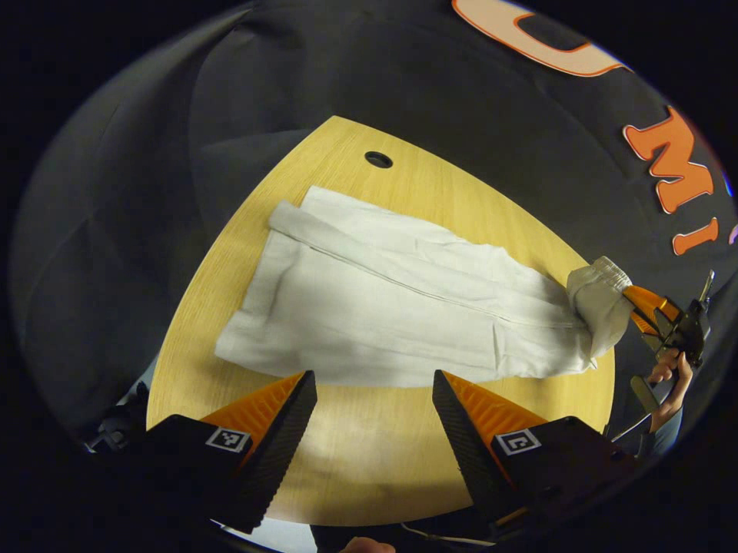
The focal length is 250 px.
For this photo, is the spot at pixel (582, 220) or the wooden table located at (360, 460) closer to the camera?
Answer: The wooden table located at (360, 460).
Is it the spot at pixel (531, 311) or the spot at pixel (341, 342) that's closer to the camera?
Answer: The spot at pixel (341, 342).
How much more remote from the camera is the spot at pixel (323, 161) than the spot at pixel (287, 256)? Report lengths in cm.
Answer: Approx. 11.4 centimetres.
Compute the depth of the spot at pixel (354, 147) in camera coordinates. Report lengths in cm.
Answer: Approx. 44.8 centimetres.
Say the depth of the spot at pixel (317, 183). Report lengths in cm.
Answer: Approx. 35.5 centimetres.
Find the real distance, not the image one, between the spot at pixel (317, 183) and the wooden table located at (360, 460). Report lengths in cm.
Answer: Approx. 42.5 centimetres.
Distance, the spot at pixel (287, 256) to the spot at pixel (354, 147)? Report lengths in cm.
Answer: Approx. 33.6 centimetres.
